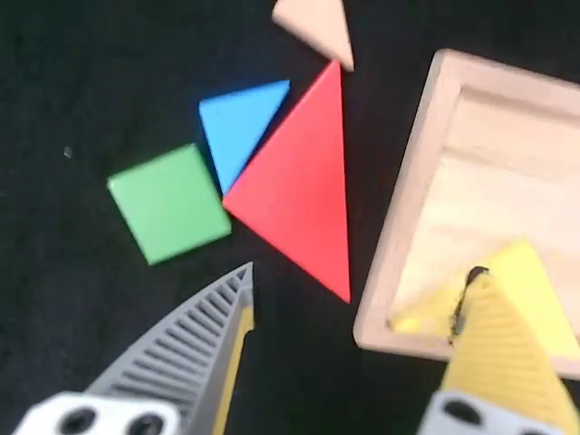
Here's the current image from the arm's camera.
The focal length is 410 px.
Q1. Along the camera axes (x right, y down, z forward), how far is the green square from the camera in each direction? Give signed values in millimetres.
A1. (-46, -5, 156)

